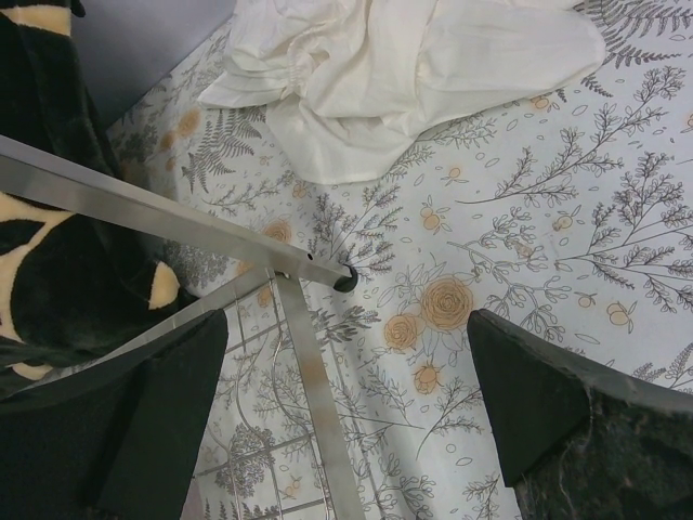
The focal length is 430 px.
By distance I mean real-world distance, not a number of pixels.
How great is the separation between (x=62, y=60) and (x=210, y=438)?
15.85 inches

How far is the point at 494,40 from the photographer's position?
0.293 m

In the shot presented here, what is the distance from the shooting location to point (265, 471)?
355 millimetres

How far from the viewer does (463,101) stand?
0.305 meters

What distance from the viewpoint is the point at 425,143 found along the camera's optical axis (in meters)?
0.352

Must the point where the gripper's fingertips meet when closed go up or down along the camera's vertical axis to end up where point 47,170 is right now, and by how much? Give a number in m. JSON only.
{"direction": "up", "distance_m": 0.054}

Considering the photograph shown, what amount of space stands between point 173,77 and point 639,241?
585 millimetres

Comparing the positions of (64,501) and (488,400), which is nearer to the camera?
(64,501)

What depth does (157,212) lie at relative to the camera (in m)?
0.200

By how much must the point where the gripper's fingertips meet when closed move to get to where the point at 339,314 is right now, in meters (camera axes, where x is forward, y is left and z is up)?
(0.205, 0.008, -0.023)

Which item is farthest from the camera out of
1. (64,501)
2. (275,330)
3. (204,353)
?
(275,330)

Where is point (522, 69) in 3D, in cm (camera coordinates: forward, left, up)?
(29.6, -12.1, 13.8)

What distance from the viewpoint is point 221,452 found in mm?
383

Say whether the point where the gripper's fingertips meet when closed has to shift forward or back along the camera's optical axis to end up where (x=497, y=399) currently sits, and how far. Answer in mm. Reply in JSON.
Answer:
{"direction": "back", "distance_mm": 26}

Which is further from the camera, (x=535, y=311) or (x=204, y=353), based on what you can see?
(x=535, y=311)

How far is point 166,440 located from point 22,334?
1.206 feet

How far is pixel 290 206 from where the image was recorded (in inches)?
16.24

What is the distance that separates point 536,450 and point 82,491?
0.092 meters

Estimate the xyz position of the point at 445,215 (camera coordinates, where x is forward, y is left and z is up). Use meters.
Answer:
(0.327, -0.073, 0.039)

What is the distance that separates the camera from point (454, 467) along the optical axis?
0.281m

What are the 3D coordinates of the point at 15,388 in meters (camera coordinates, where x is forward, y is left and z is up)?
(0.524, 0.418, -0.154)

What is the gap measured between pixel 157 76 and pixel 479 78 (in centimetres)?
50.8

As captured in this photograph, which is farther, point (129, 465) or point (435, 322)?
point (435, 322)

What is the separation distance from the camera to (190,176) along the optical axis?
508 mm

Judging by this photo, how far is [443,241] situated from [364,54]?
0.166 meters

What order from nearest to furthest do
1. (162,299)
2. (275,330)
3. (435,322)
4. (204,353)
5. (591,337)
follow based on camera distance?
(204,353)
(591,337)
(435,322)
(275,330)
(162,299)

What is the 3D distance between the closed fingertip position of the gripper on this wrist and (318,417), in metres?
0.135
